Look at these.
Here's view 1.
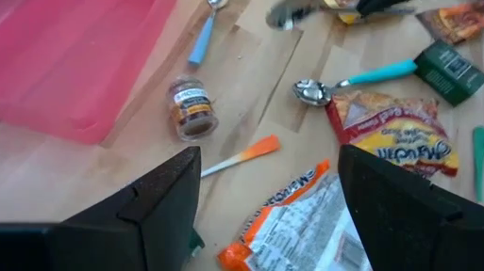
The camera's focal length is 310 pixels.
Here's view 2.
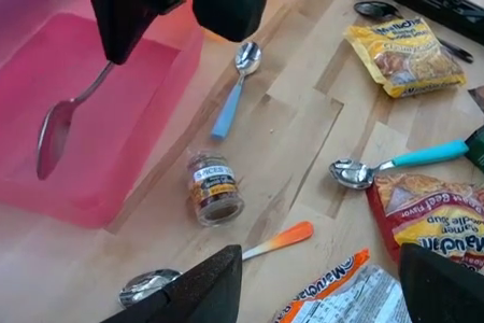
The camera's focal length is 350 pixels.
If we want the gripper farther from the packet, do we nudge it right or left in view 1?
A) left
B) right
A
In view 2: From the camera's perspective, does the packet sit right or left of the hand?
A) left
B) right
B
